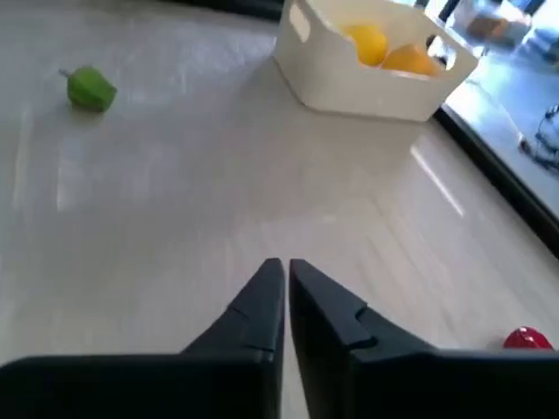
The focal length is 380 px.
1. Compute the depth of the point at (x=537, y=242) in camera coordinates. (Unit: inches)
14.4 in
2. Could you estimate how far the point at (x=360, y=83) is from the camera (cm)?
37.0 cm
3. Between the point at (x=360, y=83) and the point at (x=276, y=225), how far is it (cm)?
18.6 cm
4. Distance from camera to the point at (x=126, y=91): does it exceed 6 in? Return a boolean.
true
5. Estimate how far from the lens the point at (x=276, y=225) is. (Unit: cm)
26.8 cm
